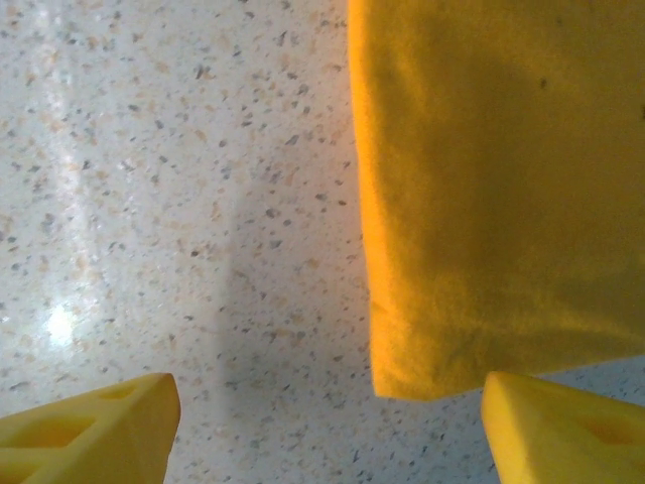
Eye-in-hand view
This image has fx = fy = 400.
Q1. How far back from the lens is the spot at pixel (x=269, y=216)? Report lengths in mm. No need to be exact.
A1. 124

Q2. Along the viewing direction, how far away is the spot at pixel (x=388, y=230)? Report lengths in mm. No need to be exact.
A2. 116

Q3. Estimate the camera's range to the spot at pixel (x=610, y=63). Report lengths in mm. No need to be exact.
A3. 117

